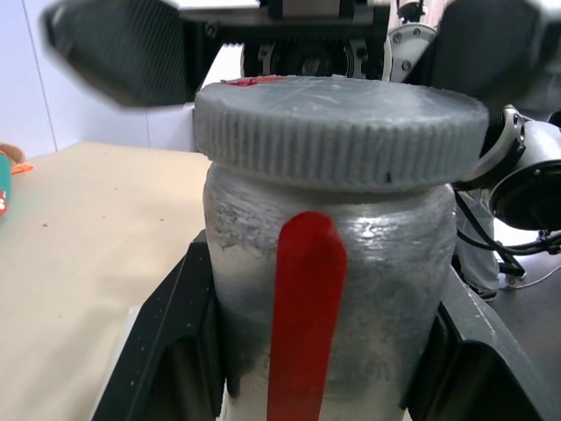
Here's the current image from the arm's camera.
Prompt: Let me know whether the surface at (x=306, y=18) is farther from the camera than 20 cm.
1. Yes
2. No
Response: 2

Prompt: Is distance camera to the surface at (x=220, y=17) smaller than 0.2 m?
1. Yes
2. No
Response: 1

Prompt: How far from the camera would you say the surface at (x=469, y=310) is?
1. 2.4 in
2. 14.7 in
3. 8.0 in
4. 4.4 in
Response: 1

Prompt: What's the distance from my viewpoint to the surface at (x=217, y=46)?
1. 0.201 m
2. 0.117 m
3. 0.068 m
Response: 2

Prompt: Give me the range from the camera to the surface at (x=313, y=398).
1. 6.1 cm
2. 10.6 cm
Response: 1

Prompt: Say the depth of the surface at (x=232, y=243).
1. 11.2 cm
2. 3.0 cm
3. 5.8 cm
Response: 3

